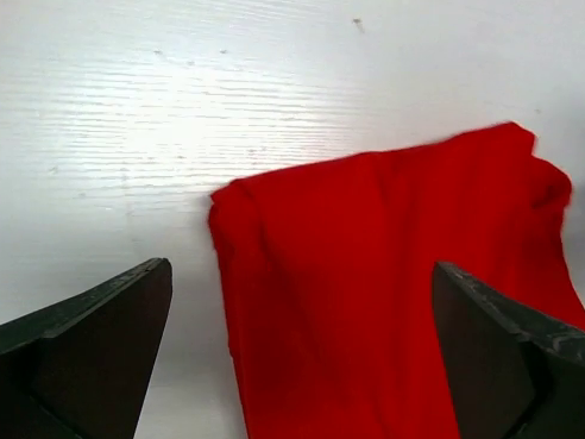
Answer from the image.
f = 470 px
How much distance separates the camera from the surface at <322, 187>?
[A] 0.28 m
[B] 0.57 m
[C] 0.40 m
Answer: [A]
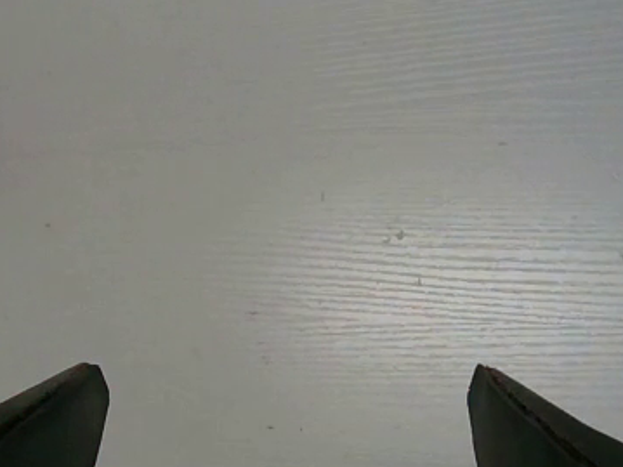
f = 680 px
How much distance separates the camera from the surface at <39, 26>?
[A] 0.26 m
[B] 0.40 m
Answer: [B]
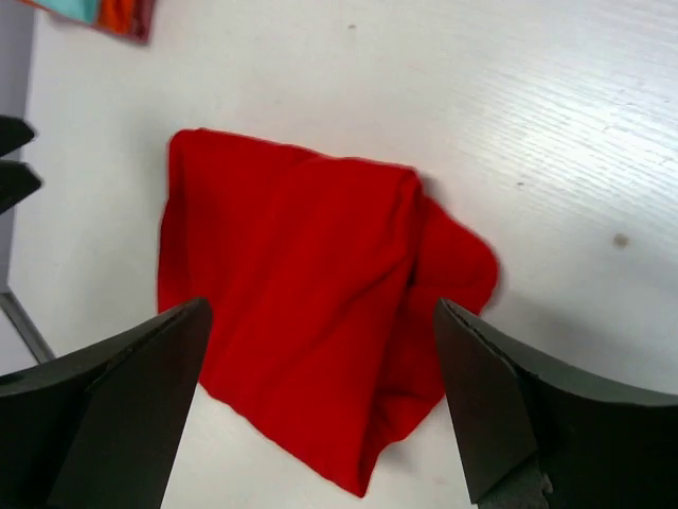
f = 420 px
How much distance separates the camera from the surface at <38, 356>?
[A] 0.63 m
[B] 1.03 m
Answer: [A]
